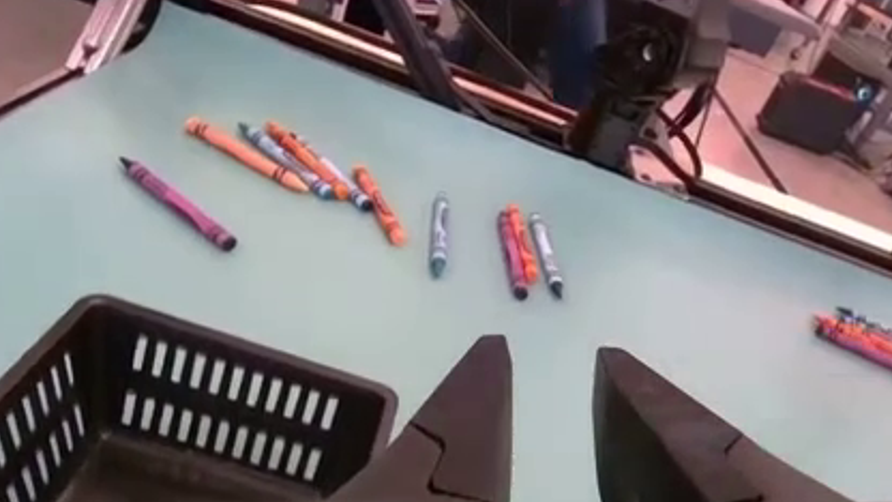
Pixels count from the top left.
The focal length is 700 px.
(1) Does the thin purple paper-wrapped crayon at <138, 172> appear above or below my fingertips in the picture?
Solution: The thin purple paper-wrapped crayon at <138, 172> appears above the fingertips in the picture.
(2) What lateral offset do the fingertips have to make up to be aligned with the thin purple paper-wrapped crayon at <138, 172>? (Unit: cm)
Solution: My estimate is 21.0 centimetres to the left.
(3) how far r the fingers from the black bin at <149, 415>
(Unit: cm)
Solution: Around 20.2 centimetres, I'd say.
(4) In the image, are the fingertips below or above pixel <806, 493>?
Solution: In the image, the fingertips are above pixel <806, 493>.
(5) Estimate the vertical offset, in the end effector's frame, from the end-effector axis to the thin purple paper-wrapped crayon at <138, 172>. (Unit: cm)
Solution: Move the gripper 3.5 centimetres down.
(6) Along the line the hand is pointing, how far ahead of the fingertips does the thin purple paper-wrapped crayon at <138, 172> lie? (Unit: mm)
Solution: Still 282 millimetres.
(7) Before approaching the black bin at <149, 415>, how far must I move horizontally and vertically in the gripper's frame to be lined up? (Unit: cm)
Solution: Move the gripper 13.7 centimetres to the left and 8.6 centimetres down.
